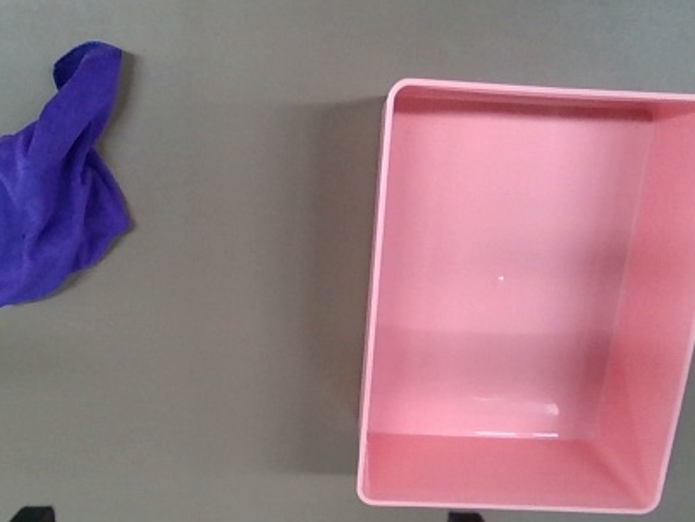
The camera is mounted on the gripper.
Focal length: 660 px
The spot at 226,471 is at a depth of sixty-one centimetres.
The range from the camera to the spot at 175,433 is sixty centimetres.
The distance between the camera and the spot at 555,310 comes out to fifty-nine centimetres.
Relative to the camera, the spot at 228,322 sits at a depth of fifty-eight centimetres.
